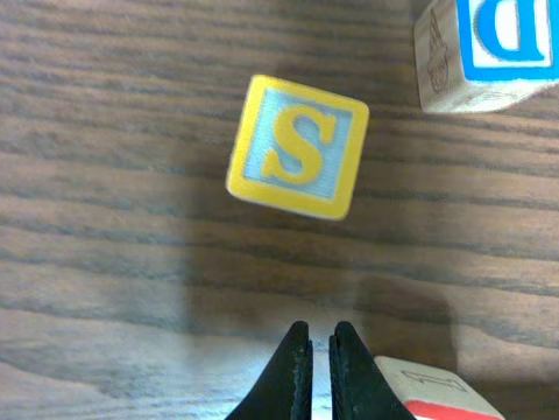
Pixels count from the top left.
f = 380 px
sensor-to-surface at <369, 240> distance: 12.1 cm
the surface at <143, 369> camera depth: 12.0 cm
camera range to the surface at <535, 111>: 12.3 cm
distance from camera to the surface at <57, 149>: 12.1 cm
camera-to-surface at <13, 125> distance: 12.1 cm
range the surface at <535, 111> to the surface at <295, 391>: 12.2 cm
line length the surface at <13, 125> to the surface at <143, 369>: 8.3 cm
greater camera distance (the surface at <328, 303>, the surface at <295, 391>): The surface at <328, 303>
